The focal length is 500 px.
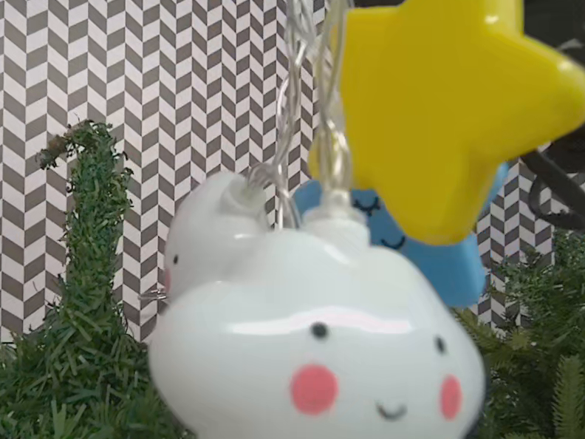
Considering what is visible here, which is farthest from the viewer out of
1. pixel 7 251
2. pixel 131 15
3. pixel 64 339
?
pixel 131 15

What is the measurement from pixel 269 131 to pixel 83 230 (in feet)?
1.82

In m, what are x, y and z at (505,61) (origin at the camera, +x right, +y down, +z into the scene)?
(0.040, -0.030, 0.111)

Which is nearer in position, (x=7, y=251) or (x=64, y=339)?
(x=64, y=339)

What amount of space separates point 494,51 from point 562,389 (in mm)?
468

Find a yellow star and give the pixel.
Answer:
[451,90]

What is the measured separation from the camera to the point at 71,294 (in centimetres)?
23.1

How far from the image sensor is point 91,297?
0.767ft

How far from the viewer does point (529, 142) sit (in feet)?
0.38

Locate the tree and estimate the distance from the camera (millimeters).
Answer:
[67,412], 220 millimeters

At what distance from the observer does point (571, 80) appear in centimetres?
10.8

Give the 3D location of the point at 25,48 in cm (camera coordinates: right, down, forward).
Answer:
(-31.1, -18.9, 51.9)

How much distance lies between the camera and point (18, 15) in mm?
511

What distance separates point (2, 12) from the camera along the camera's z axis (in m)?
0.50

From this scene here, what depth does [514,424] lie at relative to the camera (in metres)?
0.55

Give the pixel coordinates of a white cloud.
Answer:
(312, 389)

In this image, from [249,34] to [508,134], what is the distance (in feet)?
2.23

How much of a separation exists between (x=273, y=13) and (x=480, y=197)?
71.1cm

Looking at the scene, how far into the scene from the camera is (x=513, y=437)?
531 millimetres
